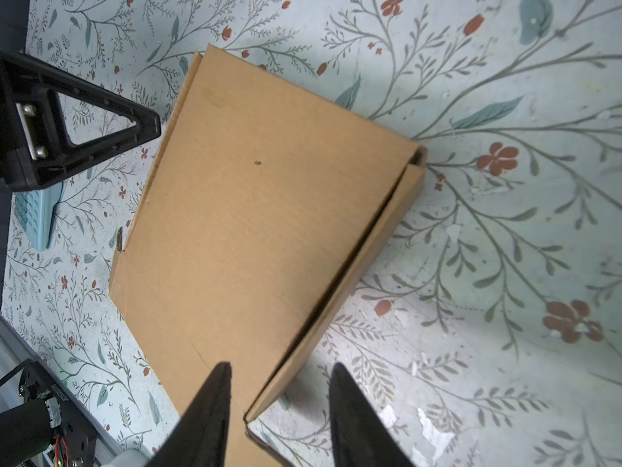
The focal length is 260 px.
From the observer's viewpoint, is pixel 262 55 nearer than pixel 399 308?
No

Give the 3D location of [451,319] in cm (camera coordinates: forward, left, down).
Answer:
(15.0, -7.4, 4.3)

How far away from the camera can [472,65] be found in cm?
14.8

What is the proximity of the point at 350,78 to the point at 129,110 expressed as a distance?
0.146m

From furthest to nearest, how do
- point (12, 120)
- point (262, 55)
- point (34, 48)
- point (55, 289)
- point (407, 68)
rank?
point (34, 48), point (55, 289), point (262, 55), point (407, 68), point (12, 120)

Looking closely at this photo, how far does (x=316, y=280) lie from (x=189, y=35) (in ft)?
0.847

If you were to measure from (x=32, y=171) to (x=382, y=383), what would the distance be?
22.4 cm

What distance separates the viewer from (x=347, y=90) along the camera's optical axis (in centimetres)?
17.5

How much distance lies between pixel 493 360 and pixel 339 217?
10.6 centimetres

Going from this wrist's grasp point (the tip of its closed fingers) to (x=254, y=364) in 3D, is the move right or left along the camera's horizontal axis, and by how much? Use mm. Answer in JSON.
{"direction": "left", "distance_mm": 20}

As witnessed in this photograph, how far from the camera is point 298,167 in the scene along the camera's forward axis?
0.418 feet

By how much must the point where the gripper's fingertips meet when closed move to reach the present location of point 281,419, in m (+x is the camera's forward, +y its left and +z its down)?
(0.096, 0.012, 0.077)

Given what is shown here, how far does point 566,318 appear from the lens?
0.437 ft

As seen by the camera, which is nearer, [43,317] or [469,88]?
[469,88]

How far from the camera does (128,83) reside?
278mm

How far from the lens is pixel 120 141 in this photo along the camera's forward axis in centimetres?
16.4

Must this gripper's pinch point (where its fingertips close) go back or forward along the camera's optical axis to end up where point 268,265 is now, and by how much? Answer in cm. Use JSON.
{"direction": "forward", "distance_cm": 3.7}

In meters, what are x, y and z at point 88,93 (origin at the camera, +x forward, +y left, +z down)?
(0.140, 0.133, -0.078)

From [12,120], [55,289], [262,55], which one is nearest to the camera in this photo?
[12,120]

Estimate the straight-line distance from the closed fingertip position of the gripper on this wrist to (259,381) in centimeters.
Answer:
4.8

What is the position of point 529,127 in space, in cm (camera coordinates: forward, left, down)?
(13.9, -10.4, -4.8)

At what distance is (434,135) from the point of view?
0.155 meters

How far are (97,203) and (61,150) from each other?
21.3 centimetres

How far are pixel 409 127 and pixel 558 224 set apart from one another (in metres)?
0.082

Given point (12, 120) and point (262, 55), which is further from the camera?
point (262, 55)

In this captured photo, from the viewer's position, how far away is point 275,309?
5.12 inches

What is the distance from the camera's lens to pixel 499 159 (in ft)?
0.470
